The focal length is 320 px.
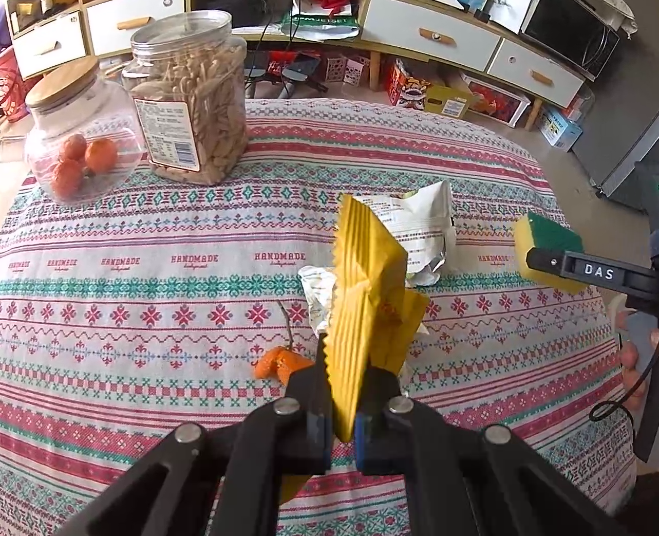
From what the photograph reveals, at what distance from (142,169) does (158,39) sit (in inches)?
5.96

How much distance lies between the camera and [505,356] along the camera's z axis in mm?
243

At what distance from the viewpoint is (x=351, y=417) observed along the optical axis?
77 millimetres

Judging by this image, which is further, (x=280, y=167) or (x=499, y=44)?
(x=499, y=44)

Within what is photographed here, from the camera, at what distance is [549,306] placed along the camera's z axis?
277mm

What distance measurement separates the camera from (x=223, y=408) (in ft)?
0.621

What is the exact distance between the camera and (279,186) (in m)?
0.288

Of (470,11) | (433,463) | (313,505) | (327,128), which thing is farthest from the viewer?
(470,11)

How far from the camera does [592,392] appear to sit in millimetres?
231

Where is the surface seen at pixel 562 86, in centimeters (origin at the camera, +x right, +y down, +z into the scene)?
(95.3, -75.0, 87.4)

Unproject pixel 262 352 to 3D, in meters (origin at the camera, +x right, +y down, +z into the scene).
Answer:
(-0.047, 0.059, 0.213)

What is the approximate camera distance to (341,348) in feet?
0.290

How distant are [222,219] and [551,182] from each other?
1216 mm

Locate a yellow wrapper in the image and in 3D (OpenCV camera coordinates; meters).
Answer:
[361,301], at (0.009, 0.009, 0.087)

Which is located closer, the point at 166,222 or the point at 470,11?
the point at 166,222

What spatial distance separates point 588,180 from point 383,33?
3.747 ft

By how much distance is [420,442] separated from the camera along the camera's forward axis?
63 millimetres

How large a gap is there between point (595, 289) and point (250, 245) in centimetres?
42.8

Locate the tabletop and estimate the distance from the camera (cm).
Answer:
(151, 301), 21.8 cm
